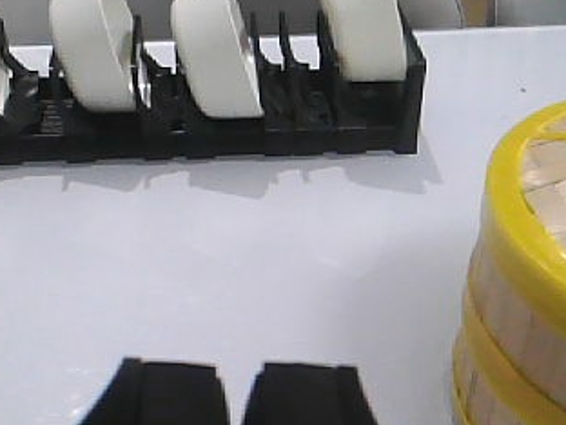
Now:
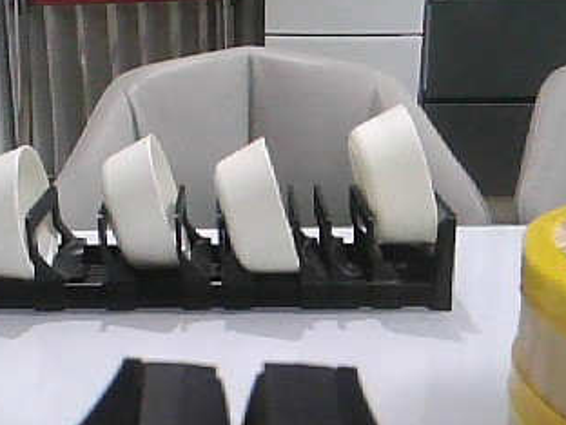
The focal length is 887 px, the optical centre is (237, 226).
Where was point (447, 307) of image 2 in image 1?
[412, 150]
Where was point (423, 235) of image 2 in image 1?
[391, 75]
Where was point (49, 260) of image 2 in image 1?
[1, 108]
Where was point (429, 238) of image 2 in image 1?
[397, 78]
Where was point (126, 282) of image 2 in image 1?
[84, 134]
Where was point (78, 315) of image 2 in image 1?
[37, 169]
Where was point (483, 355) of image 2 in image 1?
[445, 211]
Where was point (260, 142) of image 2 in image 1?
out of view
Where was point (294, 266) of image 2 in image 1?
[257, 112]
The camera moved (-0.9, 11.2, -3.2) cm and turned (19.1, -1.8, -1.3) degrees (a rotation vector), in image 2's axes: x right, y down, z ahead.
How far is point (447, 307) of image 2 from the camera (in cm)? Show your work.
In image 1: (412, 150)
Lens distortion: small
Corrected for the turn = (412, 150) rotated by (-19.1, 1.8, 1.3) degrees = (445, 456)
Parallax in y = 456 - 307 = 149 px
Pixels from centre = 456 - 226 = 230 px
Depth = (focal length * move down - pixels from centre * move ahead) / parallax = (887 * 11.2 - 230 * (-3.2)) / 149 = (9934.4 - (-736)) / 149 = 10670.4 / 149 = 71.6 cm
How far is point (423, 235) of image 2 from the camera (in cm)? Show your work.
In image 1: (391, 75)
Lens distortion: small
Corrected for the turn = (391, 75) rotated by (-19.1, 1.8, 1.3) degrees = (420, 377)
Parallax in y = 377 - 235 = 142 px
Pixels from centre = 377 - 226 = 151 px
Depth = (focal length * move down - pixels from centre * move ahead) / parallax = (887 * 11.2 - 151 * (-3.2)) / 142 = (9934.4 - (-483.2)) / 142 = 10417.6 / 142 = 73.4 cm
